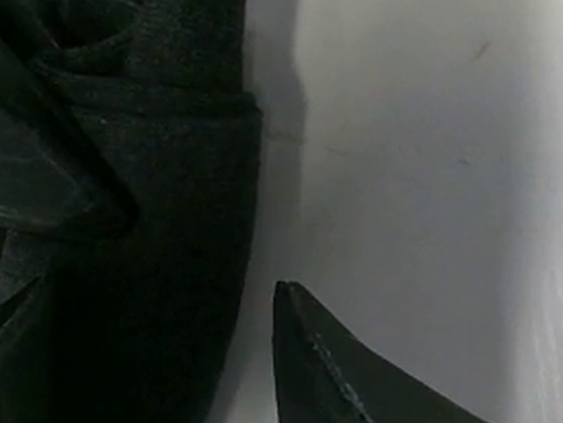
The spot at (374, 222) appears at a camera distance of 15.3cm.
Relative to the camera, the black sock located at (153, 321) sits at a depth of 14.1cm.
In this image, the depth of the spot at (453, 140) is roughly 14.8cm.
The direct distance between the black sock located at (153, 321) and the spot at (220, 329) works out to 1.4cm.
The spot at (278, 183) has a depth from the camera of 16.0cm.
